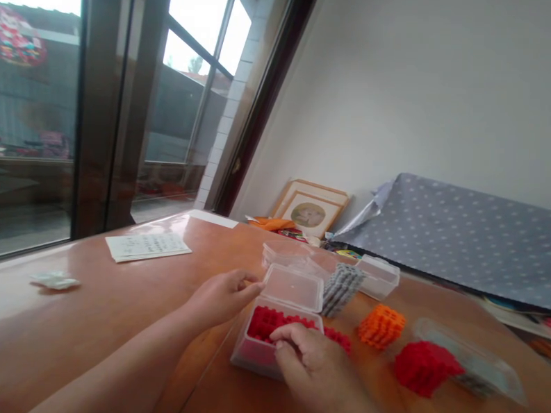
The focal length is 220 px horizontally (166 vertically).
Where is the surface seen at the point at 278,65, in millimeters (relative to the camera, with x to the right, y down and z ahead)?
(13, -1042, 1313)

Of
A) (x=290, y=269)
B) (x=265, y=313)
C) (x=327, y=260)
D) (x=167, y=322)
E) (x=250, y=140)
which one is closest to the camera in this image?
(x=167, y=322)

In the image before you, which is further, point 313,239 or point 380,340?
point 313,239

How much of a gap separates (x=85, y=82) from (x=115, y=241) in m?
0.51

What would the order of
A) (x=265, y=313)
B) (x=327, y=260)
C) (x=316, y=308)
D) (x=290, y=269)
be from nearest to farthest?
(x=265, y=313)
(x=316, y=308)
(x=290, y=269)
(x=327, y=260)

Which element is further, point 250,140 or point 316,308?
point 250,140

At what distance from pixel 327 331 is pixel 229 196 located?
135.0cm

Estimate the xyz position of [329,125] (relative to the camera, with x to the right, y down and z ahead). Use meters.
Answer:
(0.341, -0.689, 1.498)

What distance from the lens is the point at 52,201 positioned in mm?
770

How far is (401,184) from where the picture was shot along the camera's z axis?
1371 millimetres

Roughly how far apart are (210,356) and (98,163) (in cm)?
74.4

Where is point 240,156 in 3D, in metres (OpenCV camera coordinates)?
(-0.240, -0.449, 1.522)

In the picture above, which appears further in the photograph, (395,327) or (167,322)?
(395,327)

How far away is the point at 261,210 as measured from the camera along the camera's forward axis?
1.92m

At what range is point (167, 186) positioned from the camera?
1847 millimetres

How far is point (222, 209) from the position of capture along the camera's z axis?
1.69 metres

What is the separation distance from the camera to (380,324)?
0.43 m

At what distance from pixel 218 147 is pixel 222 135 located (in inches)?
4.36

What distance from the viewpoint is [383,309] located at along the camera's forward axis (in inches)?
17.76

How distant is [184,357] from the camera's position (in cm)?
29.8

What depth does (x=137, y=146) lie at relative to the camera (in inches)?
29.55

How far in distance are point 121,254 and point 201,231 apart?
26.9cm

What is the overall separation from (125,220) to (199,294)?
2.449 feet
